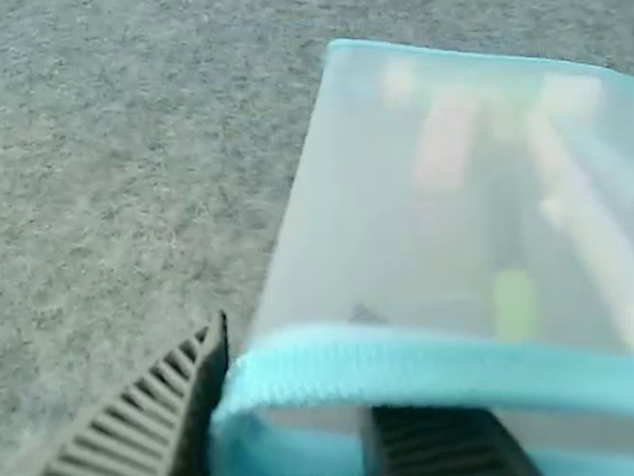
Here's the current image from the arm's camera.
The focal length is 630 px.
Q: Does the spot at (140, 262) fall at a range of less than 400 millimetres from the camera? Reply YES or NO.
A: YES.
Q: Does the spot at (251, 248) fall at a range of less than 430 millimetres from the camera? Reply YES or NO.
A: YES.
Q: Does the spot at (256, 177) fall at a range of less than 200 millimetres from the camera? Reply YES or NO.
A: NO.
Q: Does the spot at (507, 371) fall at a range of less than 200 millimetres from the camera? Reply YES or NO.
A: YES.
